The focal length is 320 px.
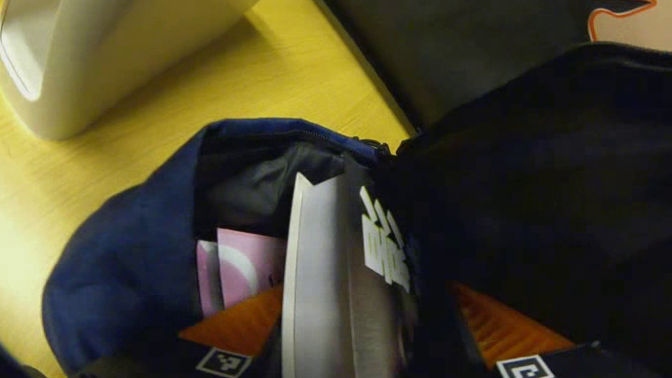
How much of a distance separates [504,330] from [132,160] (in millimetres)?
193

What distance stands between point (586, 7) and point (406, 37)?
24.3 cm

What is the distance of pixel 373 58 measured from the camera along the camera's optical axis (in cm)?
38.0

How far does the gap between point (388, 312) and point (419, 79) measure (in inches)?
13.87

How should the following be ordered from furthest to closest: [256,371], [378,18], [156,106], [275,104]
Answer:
[378,18], [275,104], [156,106], [256,371]

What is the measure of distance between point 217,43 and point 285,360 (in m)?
0.244

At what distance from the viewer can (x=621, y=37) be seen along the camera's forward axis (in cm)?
21.8

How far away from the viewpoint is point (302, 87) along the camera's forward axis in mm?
274

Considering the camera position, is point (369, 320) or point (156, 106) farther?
point (156, 106)

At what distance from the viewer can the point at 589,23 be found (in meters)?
0.230

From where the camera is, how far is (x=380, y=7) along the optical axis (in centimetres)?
32.4

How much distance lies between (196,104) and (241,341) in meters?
0.168

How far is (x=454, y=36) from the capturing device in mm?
315

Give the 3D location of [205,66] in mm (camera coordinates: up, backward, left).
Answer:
(97, -200, 100)

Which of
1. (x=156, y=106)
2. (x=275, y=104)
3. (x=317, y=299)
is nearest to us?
(x=317, y=299)

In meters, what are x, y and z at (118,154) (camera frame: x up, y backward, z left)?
(0.016, -0.140, 0.121)

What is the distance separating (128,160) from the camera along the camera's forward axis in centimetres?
14.5

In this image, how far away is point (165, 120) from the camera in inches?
6.63

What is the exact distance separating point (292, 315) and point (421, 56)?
1.201ft

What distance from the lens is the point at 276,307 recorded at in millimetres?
111

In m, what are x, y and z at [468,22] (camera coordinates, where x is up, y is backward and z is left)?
(0.223, -0.297, -0.154)

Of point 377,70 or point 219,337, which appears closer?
point 219,337
